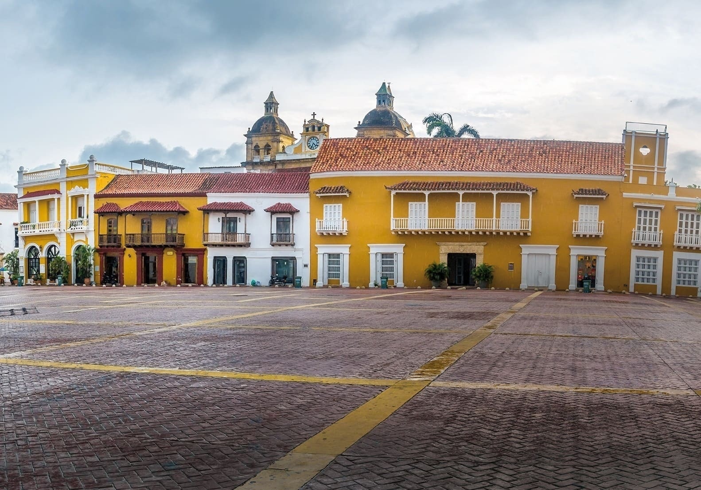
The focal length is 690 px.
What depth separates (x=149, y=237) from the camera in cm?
4494

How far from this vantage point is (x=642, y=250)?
130 ft

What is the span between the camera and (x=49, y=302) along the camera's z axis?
26438mm

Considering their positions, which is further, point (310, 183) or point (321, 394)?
point (310, 183)

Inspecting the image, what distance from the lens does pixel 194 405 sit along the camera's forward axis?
7746 millimetres

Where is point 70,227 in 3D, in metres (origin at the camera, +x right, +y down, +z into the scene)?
(-19.72, -1.23, 48.72)

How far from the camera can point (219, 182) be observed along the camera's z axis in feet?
150

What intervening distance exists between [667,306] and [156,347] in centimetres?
2131

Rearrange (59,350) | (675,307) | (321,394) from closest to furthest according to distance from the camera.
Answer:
1. (321,394)
2. (59,350)
3. (675,307)

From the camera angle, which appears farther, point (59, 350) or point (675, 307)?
point (675, 307)

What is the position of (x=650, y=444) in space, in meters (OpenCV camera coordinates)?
(2.74, 1.82, 6.31)

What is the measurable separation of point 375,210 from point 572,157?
12066 millimetres

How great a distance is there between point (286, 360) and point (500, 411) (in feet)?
14.1

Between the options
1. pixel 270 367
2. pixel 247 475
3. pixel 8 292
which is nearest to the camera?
pixel 247 475

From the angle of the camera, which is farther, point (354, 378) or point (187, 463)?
point (354, 378)

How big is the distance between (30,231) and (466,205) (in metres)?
32.4

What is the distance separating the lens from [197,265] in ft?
147

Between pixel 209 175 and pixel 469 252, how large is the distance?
1859 centimetres

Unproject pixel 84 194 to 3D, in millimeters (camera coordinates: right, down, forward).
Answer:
(-18446, -3492, 48000)

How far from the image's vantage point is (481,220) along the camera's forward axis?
39656 millimetres

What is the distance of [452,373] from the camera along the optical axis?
979 centimetres

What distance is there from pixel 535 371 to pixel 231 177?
38240 millimetres

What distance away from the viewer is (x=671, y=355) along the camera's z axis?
12.1 meters
